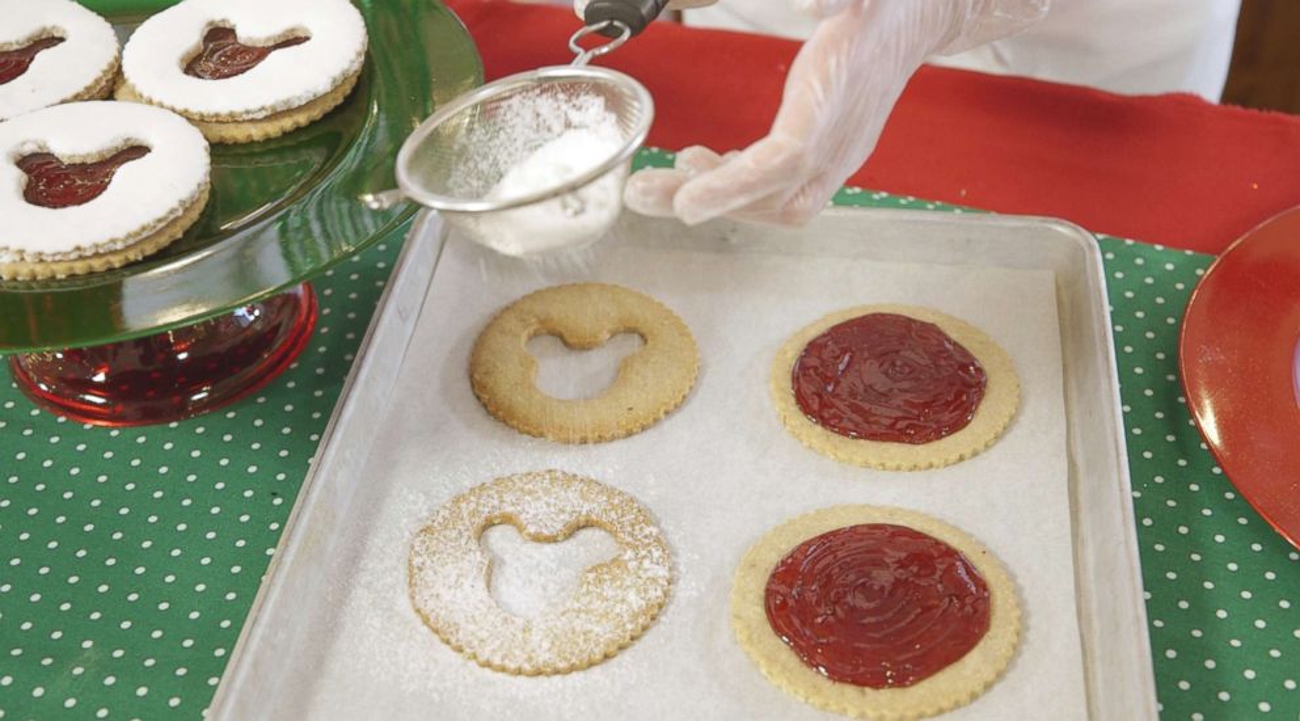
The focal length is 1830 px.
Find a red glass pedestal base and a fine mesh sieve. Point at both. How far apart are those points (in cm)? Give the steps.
Red glass pedestal base: at (172, 367), depth ~ 74.9 cm
Fine mesh sieve: at (515, 139), depth ~ 69.2 cm
Difference across the image ~ 16.8 cm
Depth difference = 74.9 - 69.2 = 5.7 cm
Total distance = sqrt(difference across the image**2 + depth difference**2) = sqrt(16.8**2 + 5.7**2) = 17.7 cm
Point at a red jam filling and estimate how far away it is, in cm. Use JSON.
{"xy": [878, 604], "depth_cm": 67.5}
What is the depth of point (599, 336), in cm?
79.5
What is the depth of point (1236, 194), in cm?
81.9
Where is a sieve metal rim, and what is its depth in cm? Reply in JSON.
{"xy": [514, 87], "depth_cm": 68.9}
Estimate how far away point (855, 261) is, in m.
0.824
